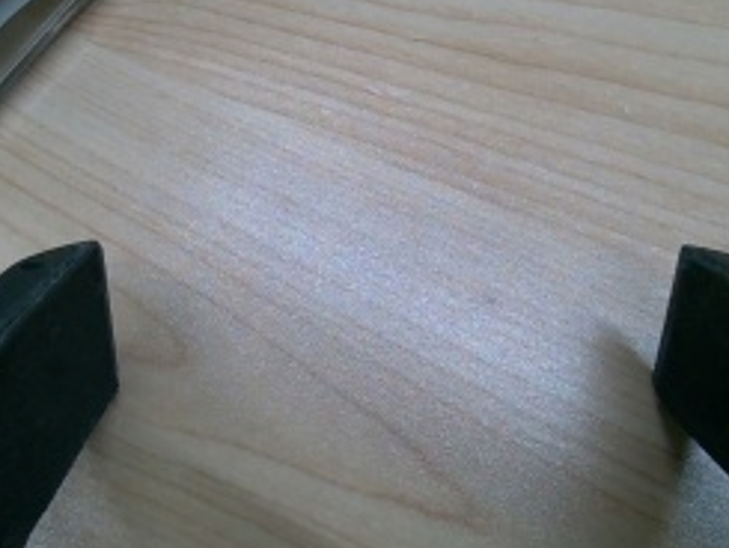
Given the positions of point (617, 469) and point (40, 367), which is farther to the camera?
point (617, 469)

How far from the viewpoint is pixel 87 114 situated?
119 mm

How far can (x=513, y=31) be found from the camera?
5.27 inches

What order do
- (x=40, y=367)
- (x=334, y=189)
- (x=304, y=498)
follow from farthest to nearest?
1. (x=334, y=189)
2. (x=304, y=498)
3. (x=40, y=367)

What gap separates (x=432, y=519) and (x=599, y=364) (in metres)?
0.036

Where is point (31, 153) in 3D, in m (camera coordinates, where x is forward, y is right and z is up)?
(0.115, -0.062, 0.022)

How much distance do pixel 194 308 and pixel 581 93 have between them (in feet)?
0.277

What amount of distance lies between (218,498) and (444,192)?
0.064m

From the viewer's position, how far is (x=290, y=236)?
0.366 ft

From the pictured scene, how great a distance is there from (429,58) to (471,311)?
5.4 centimetres

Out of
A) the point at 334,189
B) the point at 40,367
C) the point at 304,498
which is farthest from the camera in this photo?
the point at 334,189

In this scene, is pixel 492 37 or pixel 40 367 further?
pixel 492 37

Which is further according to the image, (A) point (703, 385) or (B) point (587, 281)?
(B) point (587, 281)

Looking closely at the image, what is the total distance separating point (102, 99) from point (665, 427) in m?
0.114

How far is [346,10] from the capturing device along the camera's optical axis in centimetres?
13.4

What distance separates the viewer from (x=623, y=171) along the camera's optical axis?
0.121 m

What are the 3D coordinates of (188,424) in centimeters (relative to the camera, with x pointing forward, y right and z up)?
(9.8, -2.7, -2.3)

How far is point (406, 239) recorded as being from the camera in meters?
0.113

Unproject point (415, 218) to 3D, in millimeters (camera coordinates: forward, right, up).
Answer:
(114, 9, 10)

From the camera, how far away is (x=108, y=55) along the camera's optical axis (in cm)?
12.5

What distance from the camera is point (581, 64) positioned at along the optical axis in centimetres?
13.1

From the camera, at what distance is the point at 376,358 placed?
4.09 inches
